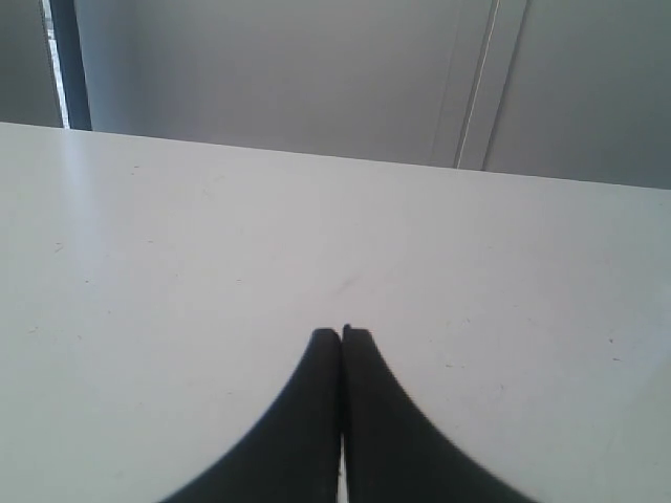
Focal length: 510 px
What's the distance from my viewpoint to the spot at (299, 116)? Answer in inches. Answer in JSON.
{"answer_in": 44.2}
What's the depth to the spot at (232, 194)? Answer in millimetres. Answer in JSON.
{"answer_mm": 598}
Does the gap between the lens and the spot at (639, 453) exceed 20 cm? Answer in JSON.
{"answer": true}
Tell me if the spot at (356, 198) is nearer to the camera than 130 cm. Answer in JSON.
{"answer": true}
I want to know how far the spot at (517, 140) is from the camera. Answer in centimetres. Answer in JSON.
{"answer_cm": 114.8}
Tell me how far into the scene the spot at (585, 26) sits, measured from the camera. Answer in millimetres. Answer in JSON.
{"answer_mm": 1040}
